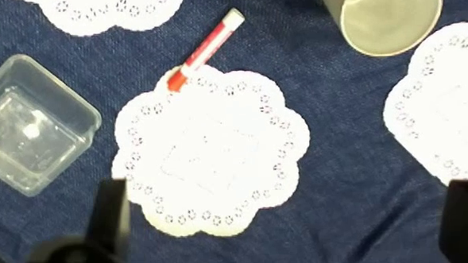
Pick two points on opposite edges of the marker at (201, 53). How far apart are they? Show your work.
Physical span ≈ 12.0 cm
Opposite edges: (168, 90), (240, 12)
Apparent span = √((240 - 168)² + (90 - 12)²) = 106 px
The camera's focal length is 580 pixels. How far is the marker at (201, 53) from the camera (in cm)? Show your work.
Distance from the camera = focal length × physical span / apparent span = 580 × 12.0 / 106 = 65.7 cm
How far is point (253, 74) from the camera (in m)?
0.68
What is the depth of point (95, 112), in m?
0.69
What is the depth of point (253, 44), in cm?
66.2
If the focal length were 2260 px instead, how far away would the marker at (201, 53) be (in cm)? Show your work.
Distance from the camera = focal length × physical span / apparent span = 2260 × 12.0 / 106 = 255.8 cm
